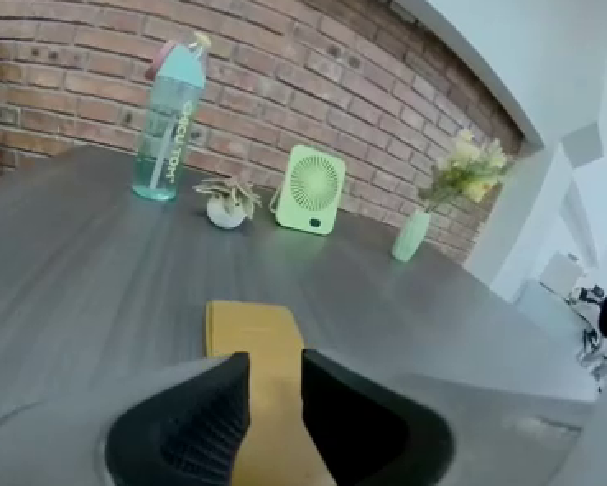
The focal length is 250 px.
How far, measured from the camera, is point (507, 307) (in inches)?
24.04

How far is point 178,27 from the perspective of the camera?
17.45 inches

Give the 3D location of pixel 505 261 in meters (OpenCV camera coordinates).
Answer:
(1.020, 0.100, 1.078)

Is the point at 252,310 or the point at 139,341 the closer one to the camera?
the point at 139,341

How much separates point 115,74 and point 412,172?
3.259 ft

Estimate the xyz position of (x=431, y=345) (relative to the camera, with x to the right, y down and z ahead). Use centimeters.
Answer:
(17.4, 13.8, 30.8)

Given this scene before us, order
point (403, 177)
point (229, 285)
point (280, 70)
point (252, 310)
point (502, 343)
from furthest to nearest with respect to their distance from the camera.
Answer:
point (403, 177), point (280, 70), point (502, 343), point (229, 285), point (252, 310)

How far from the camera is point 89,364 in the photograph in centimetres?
12.1

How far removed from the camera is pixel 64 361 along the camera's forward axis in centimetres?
11.2

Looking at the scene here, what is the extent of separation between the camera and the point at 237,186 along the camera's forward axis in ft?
1.14

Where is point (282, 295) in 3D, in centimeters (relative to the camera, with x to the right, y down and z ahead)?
(-2.5, 6.2, 28.6)

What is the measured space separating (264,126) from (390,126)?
16.86 inches

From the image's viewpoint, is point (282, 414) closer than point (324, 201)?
Yes

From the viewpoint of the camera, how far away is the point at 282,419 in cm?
13.9

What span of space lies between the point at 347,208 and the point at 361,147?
213 millimetres

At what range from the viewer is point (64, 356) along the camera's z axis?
115mm

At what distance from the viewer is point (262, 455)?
0.374 feet

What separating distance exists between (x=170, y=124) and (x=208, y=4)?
43.4cm

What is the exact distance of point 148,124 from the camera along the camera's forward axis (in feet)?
1.04

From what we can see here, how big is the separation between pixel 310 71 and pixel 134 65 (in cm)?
47.0

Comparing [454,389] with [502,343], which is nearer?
[454,389]

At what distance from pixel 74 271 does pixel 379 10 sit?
94.1 cm

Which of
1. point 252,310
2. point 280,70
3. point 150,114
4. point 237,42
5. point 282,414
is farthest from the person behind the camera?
point 280,70
